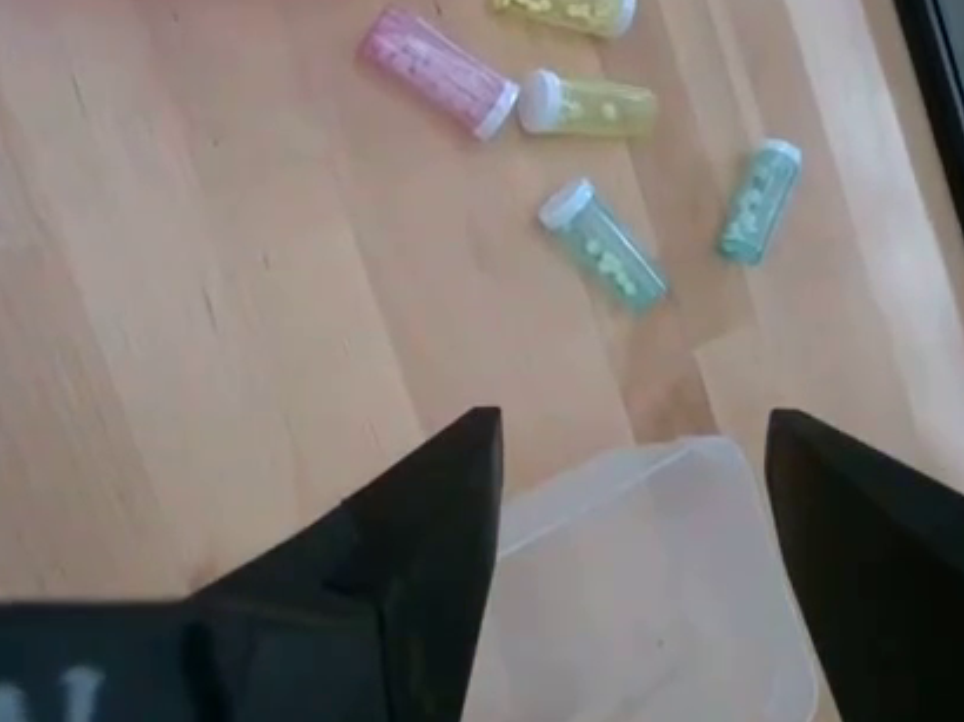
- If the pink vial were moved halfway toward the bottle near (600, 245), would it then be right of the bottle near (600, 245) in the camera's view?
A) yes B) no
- B
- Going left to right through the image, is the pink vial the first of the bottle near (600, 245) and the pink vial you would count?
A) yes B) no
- A
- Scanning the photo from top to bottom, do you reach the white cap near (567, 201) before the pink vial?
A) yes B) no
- B
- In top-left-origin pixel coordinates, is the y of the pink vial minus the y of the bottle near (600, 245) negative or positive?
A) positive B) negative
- B
